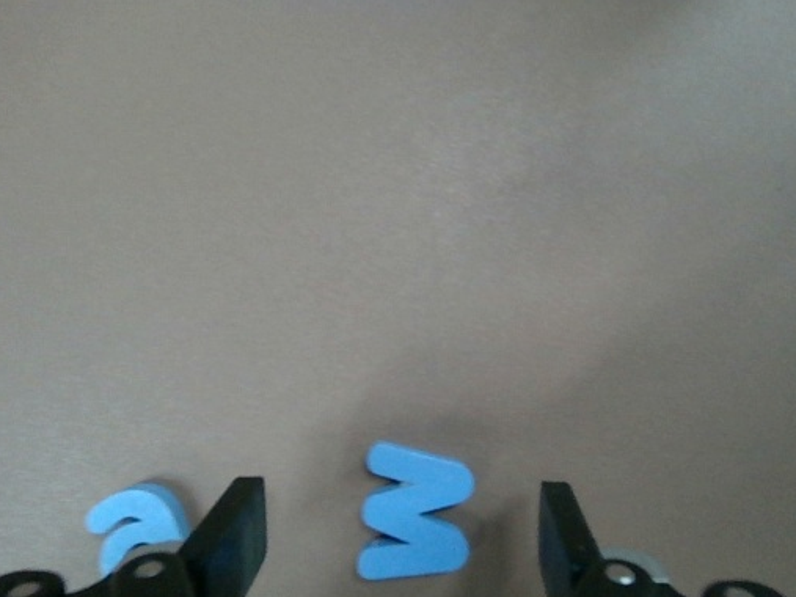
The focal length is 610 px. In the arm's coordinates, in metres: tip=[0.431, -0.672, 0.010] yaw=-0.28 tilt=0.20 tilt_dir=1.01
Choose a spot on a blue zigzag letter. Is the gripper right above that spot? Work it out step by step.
Blue zigzag letter: pixel (416, 512)
Going straight down, the gripper lands at: (402, 511)
Gap right in the image ≈ 0.004 m
Gap up in the image ≈ -0.001 m
Image right, in the arm's axes = (cos(yaw), sin(yaw)) = (cos(-0.28), sin(-0.28)) = (0.961, -0.276)
Image up, in the arm's axes = (-sin(yaw), cos(yaw)) = (0.276, 0.961)
Move = gap right × image right + gap up × image up = 0.004 × (0.961, -0.276) + (-0.001) × (0.276, 0.961) = (0.004, -0.002) m
Goal = tip + move = (0.431, -0.672) + (0.004, -0.002) = (0.435, -0.674) m
Distance to move = √(0.004² + (-0.002)²) = 0.004 m
Lined up (within 0.02 m)? 0.004 < 0.02, so yes
